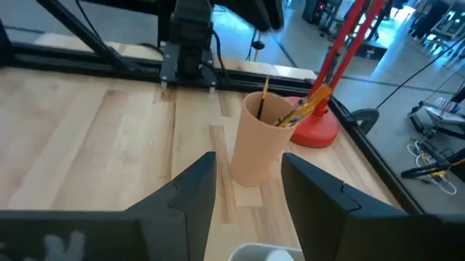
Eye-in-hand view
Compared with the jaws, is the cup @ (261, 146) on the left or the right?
right

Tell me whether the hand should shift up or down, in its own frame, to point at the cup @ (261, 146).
down

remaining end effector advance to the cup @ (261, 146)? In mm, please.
181

